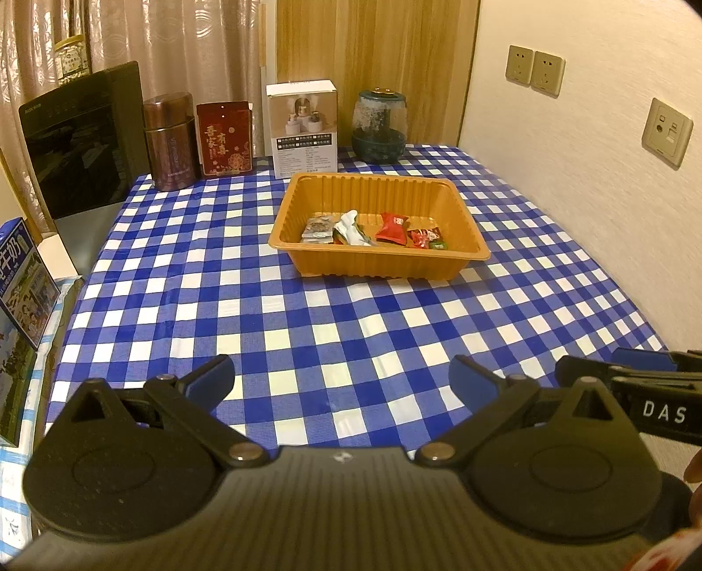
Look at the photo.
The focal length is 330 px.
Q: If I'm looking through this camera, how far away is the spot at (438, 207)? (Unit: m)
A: 0.534 metres
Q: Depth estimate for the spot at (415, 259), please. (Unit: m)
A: 0.400 metres
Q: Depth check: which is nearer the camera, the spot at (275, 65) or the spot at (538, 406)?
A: the spot at (538, 406)
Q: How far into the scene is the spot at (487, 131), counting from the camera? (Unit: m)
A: 0.722 metres
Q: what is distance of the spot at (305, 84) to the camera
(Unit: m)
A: 0.572 metres
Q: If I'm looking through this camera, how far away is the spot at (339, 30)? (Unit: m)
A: 0.577 metres
